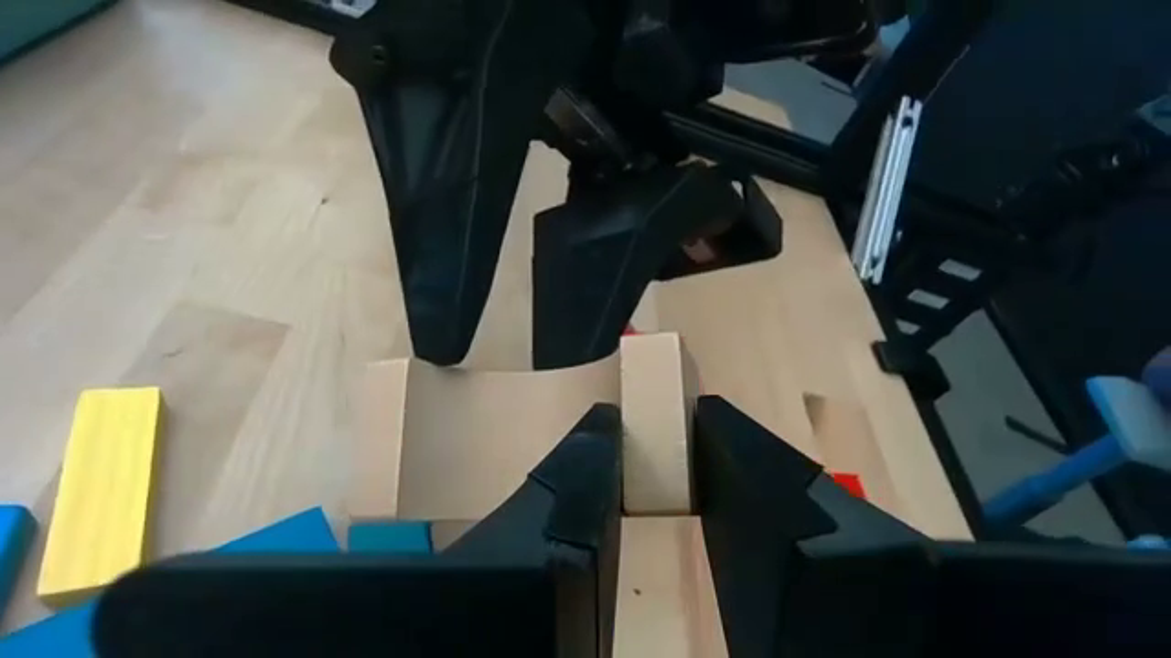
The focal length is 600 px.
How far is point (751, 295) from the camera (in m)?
0.408
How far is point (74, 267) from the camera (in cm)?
25.3
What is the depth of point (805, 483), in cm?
7.2
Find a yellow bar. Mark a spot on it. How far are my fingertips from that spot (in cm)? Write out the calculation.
Where the fingertips would meet: pixel (645, 438), depth ≈ 11.0 cm
Yellow bar: pixel (96, 547), depth ≈ 17.9 cm
Ahead = object depth − fingertip depth = 17.9 − 11.0 = 6.9 cm
Right of the fingertips ≈ -16.1 cm
Down from the fingertips ≈ 4.6 cm
Straight-line distance = √(ahead² + right² + down²) = √(6.9² + (-16.1)² + 4.6²) = 18.1 cm
